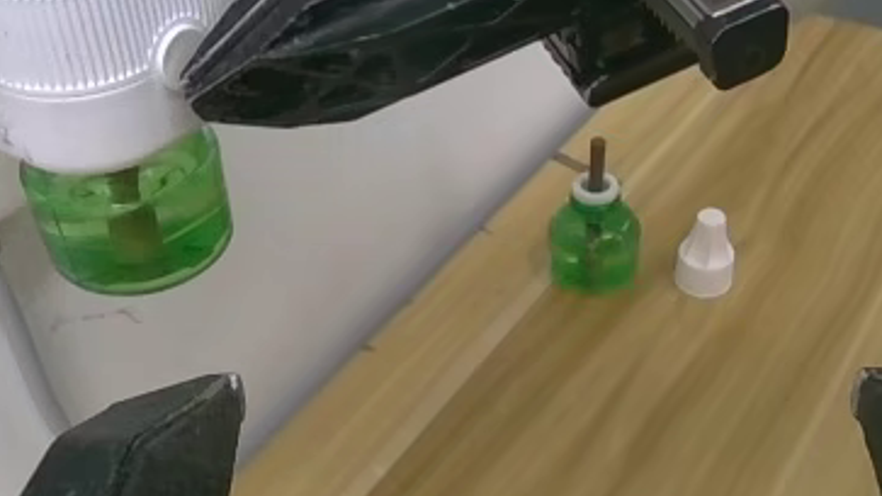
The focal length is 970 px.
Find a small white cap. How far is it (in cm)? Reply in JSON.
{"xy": [703, 273], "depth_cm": 44.9}
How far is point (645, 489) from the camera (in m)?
0.388
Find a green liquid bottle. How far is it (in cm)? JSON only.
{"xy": [125, 232], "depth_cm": 19.9}
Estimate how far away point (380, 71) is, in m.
0.170
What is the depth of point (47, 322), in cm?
29.2
